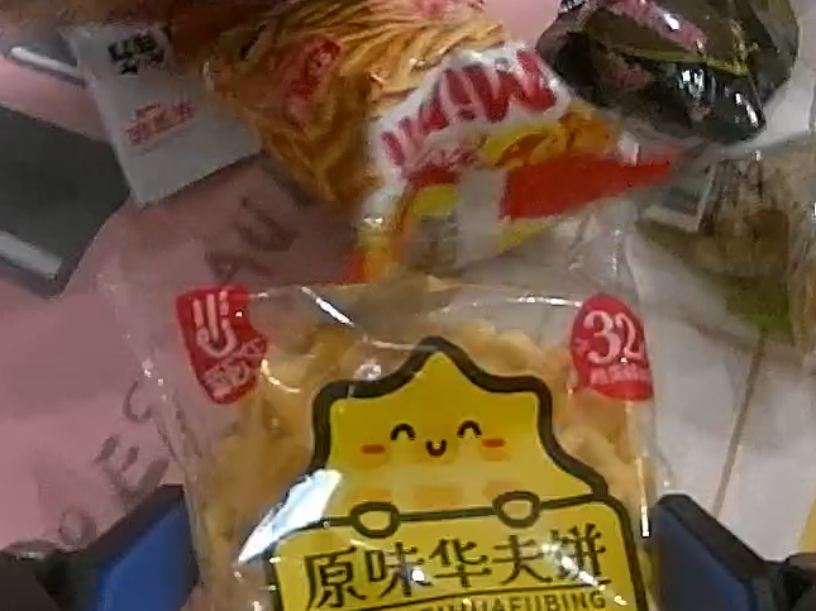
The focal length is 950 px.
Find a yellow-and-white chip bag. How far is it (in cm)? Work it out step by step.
Position in the image: (424, 468)
Opposite edges: (200, 568), (657, 488)
Apparent size = √((657 − 200)² + (568 − 488)²) = 464 px
Actual size ≈ 6.5 cm
Distance from the camera = focal length × actual size ÷ apparent size = 950 × 6.5 ÷ 464 = 13.3 cm
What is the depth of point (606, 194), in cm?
20.7
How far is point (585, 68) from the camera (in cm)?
22.0
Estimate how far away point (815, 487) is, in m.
0.20
